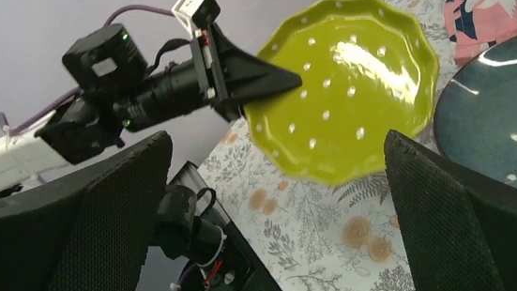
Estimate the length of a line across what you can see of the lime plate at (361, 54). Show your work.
True size ~ 18.8 cm
Opposite edges: (272, 160), (410, 15)
Size in the image = sqrt((410 - 272)**2 + (160 - 15)**2) = 200 px
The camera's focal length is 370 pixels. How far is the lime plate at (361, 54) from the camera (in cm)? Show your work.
Distance = focal length * true size / size in the image = 370 * 18.8 / 200 = 34.8 cm
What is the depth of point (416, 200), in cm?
11.3
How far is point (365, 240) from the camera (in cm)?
42.9
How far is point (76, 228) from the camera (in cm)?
8.0
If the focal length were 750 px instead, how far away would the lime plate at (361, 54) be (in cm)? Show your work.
Distance = focal length * true size / size in the image = 750 * 18.8 / 200 = 70.5 cm
